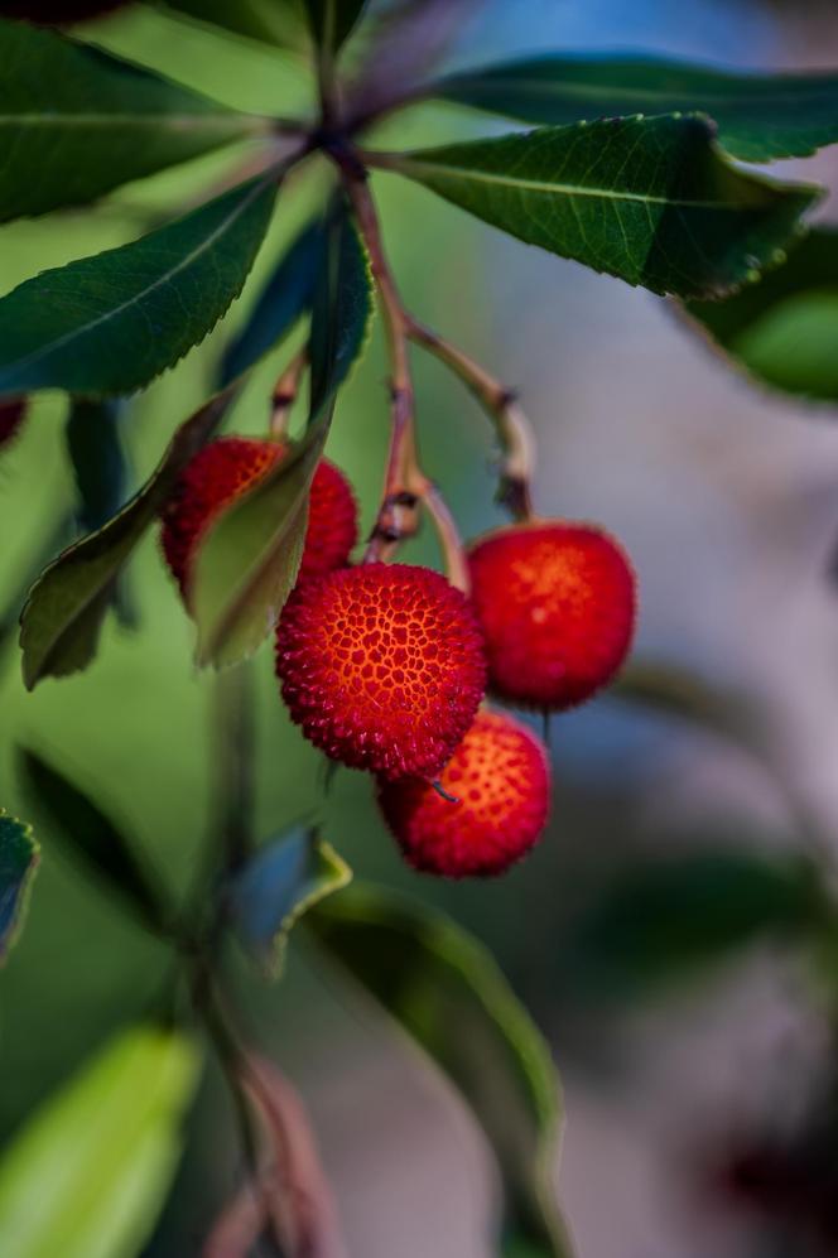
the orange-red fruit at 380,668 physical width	0.8 in
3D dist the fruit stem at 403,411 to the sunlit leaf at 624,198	1.3 in
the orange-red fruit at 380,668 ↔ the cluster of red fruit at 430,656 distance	0.2 in
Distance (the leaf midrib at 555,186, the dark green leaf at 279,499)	2.1 in
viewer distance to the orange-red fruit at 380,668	8.3 in
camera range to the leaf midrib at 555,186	8.6 in
